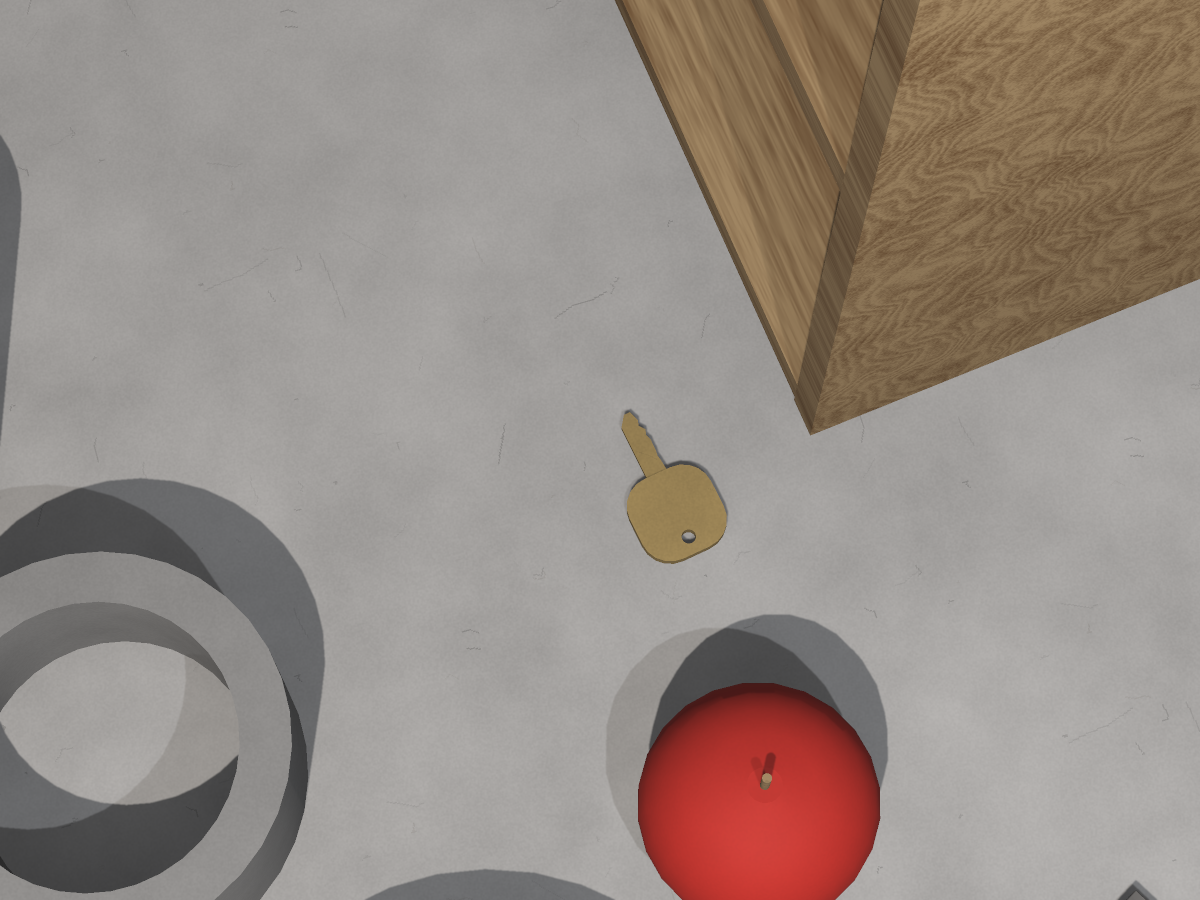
viewer distance to pixel x=774, y=717: 78 cm
closer: pixel x=168, y=42 or pixel x=8, y=891: pixel x=8, y=891
est. distance the key at pixel x=671, y=503 to pixel x=8, y=891: 21 cm
the key at pixel x=671, y=503 depth from viewpoint: 85 cm
distance pixel x=815, y=741 to pixel x=360, y=446: 16 cm
3D distance between pixel x=710, y=524 and pixel x=168, y=42: 21 cm
depth reading for pixel x=193, y=455: 86 cm
